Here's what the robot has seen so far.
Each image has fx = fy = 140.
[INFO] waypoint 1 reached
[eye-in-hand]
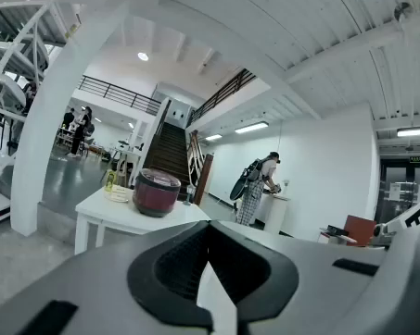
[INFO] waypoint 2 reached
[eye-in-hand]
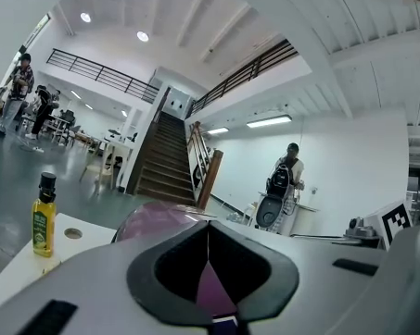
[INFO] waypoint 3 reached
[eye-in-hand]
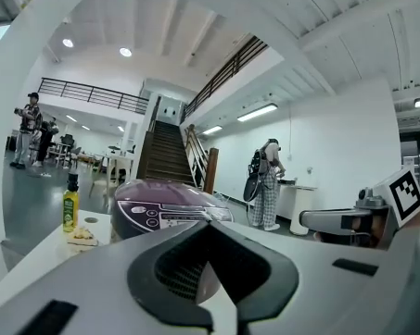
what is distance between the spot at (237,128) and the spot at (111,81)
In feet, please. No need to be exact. They're about 20 ft apart.
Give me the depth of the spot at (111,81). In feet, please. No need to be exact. Its depth is about 17 ft.
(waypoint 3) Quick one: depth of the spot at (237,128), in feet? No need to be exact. Maybe 15 ft.
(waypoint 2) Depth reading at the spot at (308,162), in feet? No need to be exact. The depth is 8 ft.
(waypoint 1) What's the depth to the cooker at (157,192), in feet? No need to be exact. Roughly 2 ft from the viewpoint.
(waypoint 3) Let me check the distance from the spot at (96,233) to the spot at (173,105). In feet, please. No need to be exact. Approximately 28 ft.
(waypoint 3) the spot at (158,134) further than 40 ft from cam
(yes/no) no
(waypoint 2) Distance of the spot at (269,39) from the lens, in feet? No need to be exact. The camera is 12 ft from the spot at (269,39).
